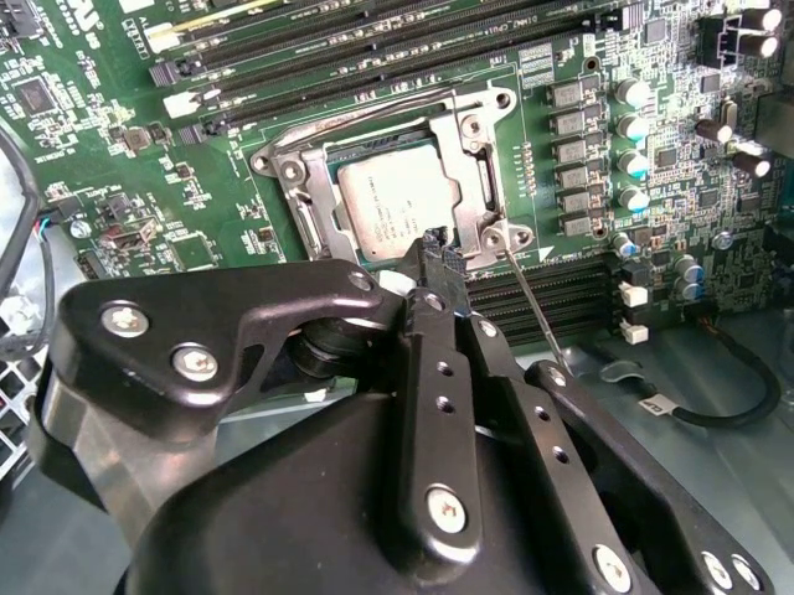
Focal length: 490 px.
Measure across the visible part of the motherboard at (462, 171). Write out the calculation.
Real size ≈ 29.6 cm
Opposite edges: (35, 171), (784, 171)
Size in the image = 784 − 35 = 749 px
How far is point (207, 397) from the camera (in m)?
0.069
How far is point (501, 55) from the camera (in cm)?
17.0
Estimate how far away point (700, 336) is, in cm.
22.0
